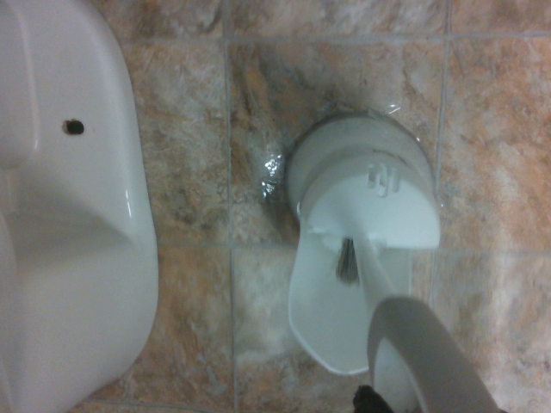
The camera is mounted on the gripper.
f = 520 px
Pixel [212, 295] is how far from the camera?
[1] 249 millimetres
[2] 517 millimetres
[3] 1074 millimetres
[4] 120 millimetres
[2]
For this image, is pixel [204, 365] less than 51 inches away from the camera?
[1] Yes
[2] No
[1]
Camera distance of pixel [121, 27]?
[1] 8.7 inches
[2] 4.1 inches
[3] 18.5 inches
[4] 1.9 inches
[3]
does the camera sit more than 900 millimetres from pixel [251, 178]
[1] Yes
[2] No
[2]
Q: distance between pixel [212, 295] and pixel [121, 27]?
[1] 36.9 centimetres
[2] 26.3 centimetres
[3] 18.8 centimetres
[2]
